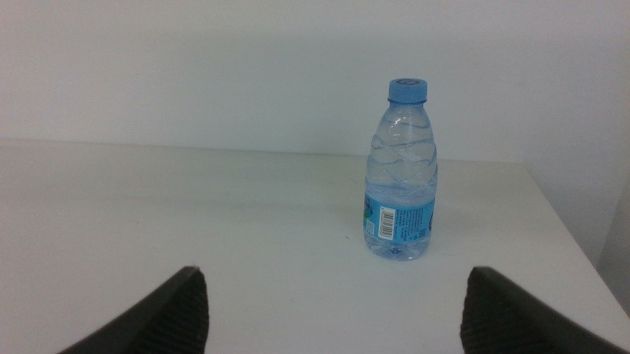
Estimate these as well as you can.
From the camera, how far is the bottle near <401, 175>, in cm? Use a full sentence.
Along the camera's viewing axis, the bottle near <401, 175> is 38 centimeters out.
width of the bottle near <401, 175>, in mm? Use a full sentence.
To fit around the bottle near <401, 175>, the fingers should spread 61 millimeters.
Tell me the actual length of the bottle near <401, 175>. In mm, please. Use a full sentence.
The maximum extent of the bottle near <401, 175> is roughly 164 millimeters.
